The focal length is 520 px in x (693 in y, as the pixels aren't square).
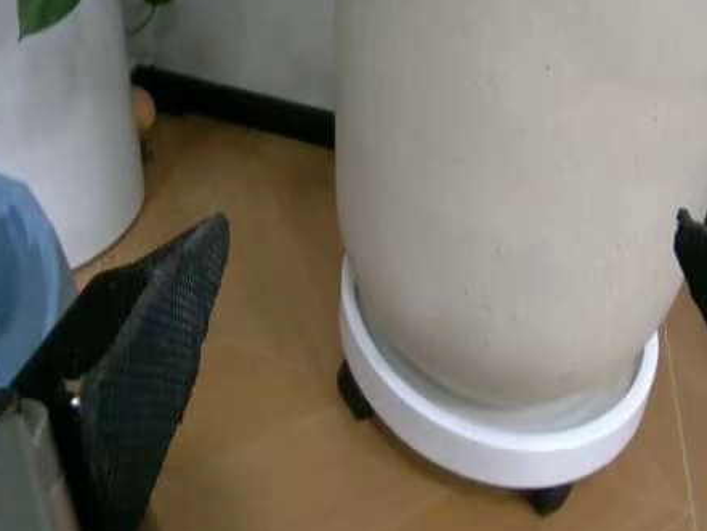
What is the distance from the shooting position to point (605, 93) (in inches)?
12.84

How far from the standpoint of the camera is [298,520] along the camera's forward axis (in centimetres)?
56.4

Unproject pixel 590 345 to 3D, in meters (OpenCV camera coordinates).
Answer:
(0.206, 0.052, 0.437)

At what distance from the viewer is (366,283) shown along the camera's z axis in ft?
1.744

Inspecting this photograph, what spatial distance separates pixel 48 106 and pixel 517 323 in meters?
0.622

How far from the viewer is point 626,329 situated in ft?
1.427

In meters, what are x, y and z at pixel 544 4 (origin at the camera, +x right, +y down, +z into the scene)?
(0.120, -0.123, 0.311)

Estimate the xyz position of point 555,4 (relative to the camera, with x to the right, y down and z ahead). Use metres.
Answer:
(0.127, -0.123, 0.308)

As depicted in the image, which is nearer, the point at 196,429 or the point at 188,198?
the point at 196,429

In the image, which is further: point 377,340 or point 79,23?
point 79,23

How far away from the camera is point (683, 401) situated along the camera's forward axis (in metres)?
0.655

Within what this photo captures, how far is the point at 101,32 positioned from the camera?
2.409 ft

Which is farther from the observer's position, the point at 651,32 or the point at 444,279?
the point at 444,279

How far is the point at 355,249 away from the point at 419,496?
0.219 meters

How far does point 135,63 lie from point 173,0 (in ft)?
0.508

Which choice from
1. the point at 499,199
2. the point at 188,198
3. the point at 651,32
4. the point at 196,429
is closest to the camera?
the point at 651,32

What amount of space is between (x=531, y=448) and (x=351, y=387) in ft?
0.753

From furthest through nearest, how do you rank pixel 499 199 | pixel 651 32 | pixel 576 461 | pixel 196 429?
pixel 196 429 > pixel 576 461 > pixel 499 199 > pixel 651 32

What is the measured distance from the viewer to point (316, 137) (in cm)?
104.7

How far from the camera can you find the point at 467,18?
33.7 cm

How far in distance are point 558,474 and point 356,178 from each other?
0.958 feet

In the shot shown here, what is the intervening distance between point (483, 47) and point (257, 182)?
27.05 inches

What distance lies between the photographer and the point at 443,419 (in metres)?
0.511
